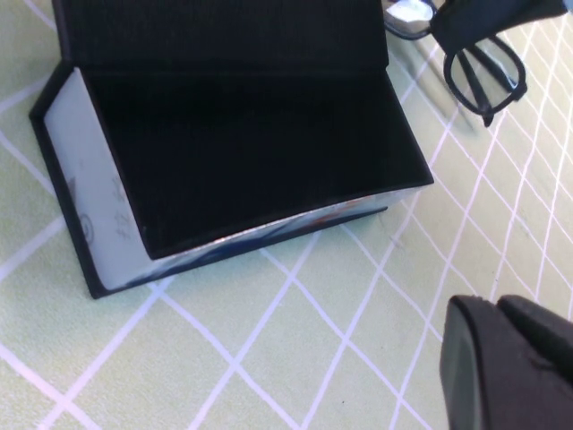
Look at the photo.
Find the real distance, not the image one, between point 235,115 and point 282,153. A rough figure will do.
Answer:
0.02 m
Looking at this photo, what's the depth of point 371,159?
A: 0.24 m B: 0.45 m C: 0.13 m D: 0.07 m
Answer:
A: 0.24 m
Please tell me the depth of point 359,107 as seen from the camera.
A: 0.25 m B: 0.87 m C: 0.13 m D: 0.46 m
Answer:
A: 0.25 m
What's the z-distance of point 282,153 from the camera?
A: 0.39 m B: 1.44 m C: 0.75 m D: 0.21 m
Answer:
D: 0.21 m
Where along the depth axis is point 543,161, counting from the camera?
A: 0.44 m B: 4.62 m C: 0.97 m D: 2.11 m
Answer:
A: 0.44 m
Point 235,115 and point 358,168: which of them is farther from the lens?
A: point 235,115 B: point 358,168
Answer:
B: point 358,168
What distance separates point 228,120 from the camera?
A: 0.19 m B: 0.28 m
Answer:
A: 0.19 m
